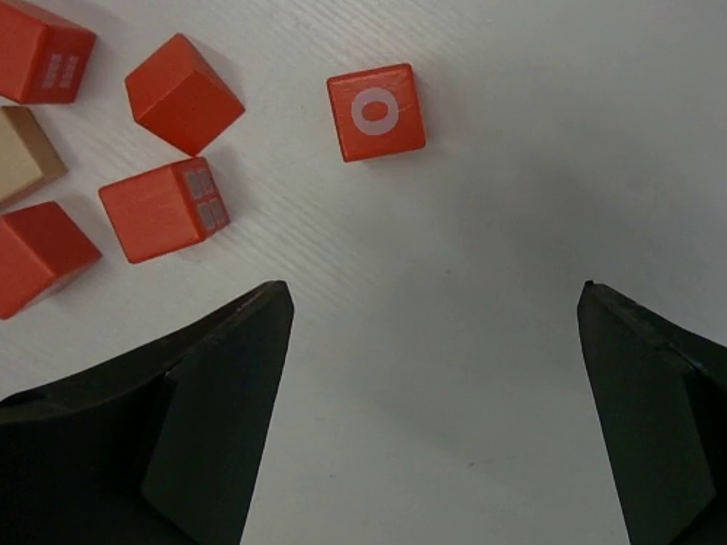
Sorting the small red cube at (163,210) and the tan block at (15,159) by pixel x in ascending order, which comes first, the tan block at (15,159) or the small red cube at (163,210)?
the tan block
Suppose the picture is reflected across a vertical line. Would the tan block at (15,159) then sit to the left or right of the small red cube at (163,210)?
right
